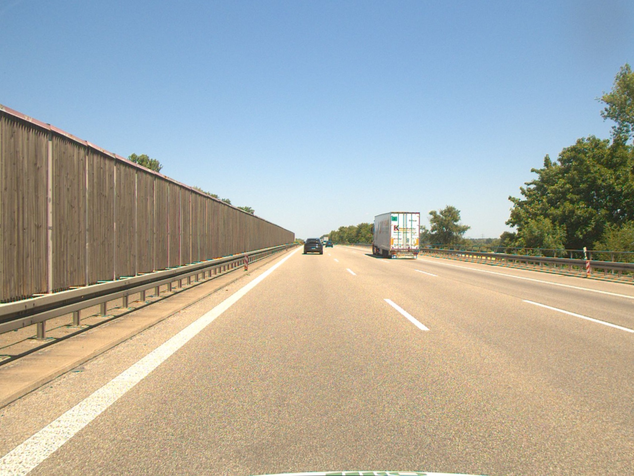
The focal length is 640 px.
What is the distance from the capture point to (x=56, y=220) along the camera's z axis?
12352 mm

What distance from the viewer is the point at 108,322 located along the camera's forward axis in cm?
1112

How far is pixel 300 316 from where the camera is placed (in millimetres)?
12806

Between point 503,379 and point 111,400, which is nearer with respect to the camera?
point 111,400

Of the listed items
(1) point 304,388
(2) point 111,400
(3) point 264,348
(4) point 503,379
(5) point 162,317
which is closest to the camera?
(2) point 111,400

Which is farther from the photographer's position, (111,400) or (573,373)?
(573,373)

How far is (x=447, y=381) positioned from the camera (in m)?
6.94

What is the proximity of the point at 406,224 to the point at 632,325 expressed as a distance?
4342 centimetres

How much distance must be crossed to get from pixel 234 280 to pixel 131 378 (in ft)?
51.8

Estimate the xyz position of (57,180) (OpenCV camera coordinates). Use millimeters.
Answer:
(-4950, -1042, 12413)

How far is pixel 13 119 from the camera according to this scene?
1064cm

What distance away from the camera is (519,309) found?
14.6 meters

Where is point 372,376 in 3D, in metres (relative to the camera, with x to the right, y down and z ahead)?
(0.64, 1.51, 7.30)

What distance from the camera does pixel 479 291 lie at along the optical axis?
1959 centimetres

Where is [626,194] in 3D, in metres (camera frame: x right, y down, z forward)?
(20.78, -2.75, 42.18)

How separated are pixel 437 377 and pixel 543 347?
2.83 metres

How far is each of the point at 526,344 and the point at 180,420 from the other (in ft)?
19.4

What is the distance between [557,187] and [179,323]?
42004mm

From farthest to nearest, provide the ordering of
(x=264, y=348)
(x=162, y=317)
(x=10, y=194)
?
(x=162, y=317) → (x=10, y=194) → (x=264, y=348)

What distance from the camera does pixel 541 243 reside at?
4528 centimetres

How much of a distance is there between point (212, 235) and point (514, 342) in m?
23.4

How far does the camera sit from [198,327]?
439 inches

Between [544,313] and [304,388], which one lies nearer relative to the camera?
[304,388]
